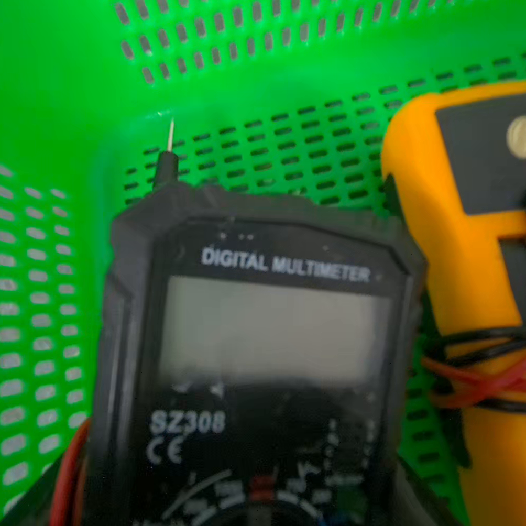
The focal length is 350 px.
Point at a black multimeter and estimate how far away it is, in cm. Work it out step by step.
Pixel: (262, 311)
Endpoints: (98, 365), (403, 399)
Apparent size = √((403 - 98)² + (399 - 365)²) = 307 px
True size ≈ 5.8 cm
Distance = focal length × true size / apparent size = 350 × 5.8 / 307 = 6.6 cm
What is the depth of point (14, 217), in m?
0.144
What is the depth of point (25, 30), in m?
0.129
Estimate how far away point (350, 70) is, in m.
0.173
